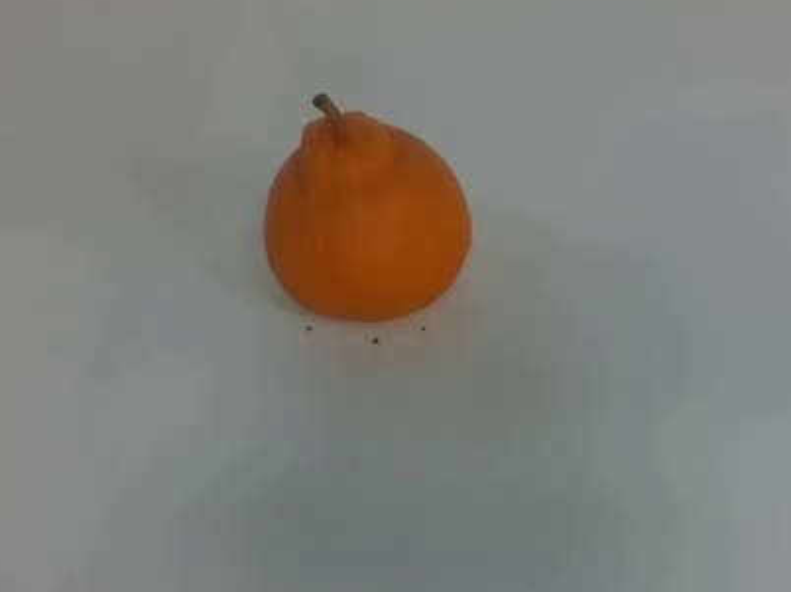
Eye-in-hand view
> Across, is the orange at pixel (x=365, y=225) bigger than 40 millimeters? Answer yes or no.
yes
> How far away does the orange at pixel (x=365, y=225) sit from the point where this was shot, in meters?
0.445 meters
